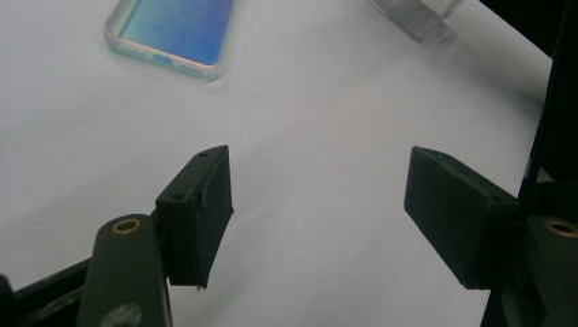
Identify whichever of the surface at (27, 209) and the surface at (426, 143) lies farther from the camera.
A) the surface at (27, 209) B) the surface at (426, 143)
B
Identify whichever of the surface at (432, 142) and the surface at (488, 130) lies farther from the camera.
A) the surface at (432, 142) B) the surface at (488, 130)
B
Identify whichever of the surface at (453, 42) and the surface at (222, 168) lies farther from the camera.
A) the surface at (453, 42) B) the surface at (222, 168)
A
please estimate depth for the surface at (207, 64)
A) 20.2 centimetres B) 10.2 centimetres
A
how far between the surface at (27, 209) and the surface at (222, 168)
A) 14.7 centimetres B) 21.0 centimetres C) 10.3 centimetres
C
Distance of the surface at (488, 130) relative to the surface at (453, 42)?
A) 28.0 centimetres B) 13.1 centimetres
B
